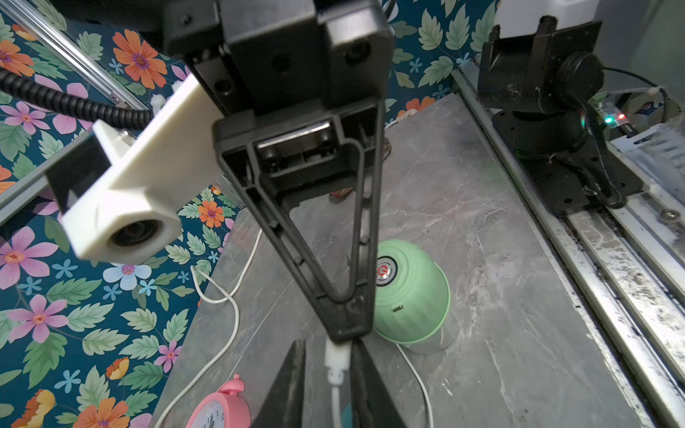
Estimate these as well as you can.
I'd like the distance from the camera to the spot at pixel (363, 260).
The camera is 92 mm from the spot at pixel (363, 260).
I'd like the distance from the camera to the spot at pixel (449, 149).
The camera is 431 mm from the spot at pixel (449, 149).
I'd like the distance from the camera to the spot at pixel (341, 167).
The camera is 101 mm from the spot at pixel (341, 167).
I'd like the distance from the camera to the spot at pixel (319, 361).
The camera is 79 mm from the spot at pixel (319, 361).
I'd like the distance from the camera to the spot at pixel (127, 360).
The camera is 488 mm from the spot at pixel (127, 360).
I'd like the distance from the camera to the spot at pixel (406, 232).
The camera is 381 mm from the spot at pixel (406, 232).
